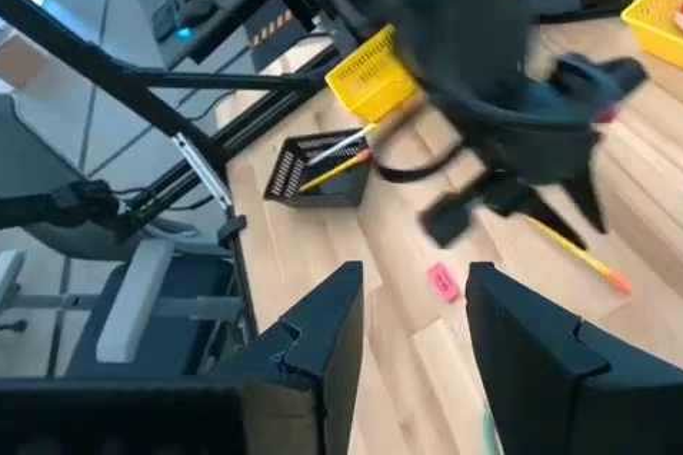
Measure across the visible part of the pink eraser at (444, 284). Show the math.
Actual span ≈ 4.6 cm
Edges: (432, 266), (453, 298)
Apparent span = √((453 - 432)² + (298 - 266)²) = 38 px
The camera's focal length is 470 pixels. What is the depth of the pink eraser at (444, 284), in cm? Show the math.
Depth = focal length × actual span / apparent span = 470 × 4.6 / 38 = 56.9 cm
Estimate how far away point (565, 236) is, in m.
0.351
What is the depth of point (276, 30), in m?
2.830
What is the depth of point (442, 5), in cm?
23.7
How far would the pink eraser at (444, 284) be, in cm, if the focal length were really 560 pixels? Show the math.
Depth = focal length × actual span / apparent span = 560 × 4.6 / 38 = 67.8 cm
